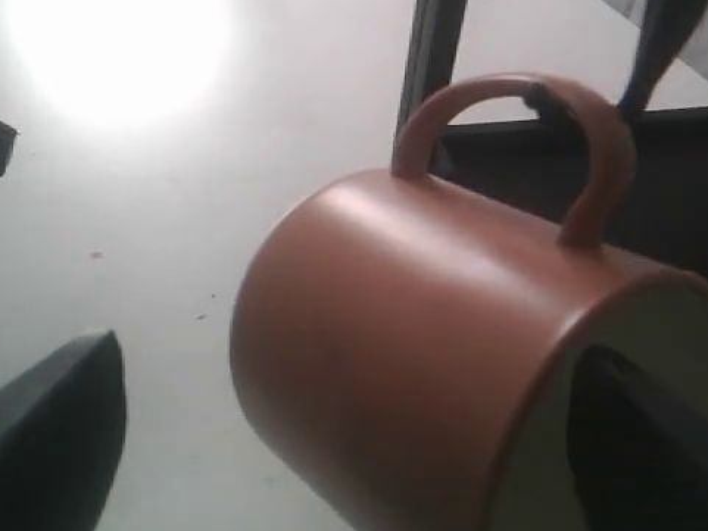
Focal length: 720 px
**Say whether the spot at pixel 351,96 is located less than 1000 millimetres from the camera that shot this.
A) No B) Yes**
B) Yes

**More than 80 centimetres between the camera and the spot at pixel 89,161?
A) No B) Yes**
A) No

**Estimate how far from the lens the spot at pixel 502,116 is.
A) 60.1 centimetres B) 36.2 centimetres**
A) 60.1 centimetres

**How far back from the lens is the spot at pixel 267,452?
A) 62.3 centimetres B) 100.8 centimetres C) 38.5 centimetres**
C) 38.5 centimetres

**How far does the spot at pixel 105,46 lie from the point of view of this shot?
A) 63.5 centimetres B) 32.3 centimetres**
A) 63.5 centimetres

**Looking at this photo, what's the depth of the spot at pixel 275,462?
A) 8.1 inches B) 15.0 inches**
B) 15.0 inches

